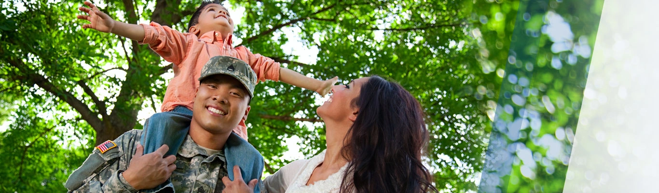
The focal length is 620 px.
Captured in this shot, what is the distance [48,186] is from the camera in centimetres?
737

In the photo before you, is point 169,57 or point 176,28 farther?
point 176,28

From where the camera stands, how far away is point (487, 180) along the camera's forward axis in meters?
1.80

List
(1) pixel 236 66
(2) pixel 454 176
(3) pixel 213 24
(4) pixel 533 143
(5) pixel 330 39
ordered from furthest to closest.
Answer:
(5) pixel 330 39
(2) pixel 454 176
(3) pixel 213 24
(1) pixel 236 66
(4) pixel 533 143

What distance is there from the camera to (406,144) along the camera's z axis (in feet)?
9.32

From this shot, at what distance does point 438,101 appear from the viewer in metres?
6.71

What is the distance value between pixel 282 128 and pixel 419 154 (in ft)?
16.7

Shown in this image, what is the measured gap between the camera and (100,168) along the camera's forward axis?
255 centimetres

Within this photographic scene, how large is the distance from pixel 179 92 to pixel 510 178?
1.88 metres

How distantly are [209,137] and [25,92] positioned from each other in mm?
5371

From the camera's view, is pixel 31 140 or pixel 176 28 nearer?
pixel 176 28

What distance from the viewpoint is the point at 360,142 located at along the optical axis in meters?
2.77

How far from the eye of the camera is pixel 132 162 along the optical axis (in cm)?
250

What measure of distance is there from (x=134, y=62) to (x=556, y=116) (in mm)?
5625

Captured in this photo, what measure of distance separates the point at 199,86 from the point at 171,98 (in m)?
0.39

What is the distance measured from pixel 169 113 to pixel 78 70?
470 cm

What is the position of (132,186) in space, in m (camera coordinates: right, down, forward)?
(-0.77, 0.35, 2.45)

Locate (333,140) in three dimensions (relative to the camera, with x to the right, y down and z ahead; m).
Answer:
(0.02, 0.20, 2.86)

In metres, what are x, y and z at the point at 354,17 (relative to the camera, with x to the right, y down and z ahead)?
(0.33, -1.04, 8.21)

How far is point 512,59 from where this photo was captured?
177cm

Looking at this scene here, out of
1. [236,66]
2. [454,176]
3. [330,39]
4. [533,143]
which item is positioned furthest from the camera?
[330,39]

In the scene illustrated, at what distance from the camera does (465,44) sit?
679 cm
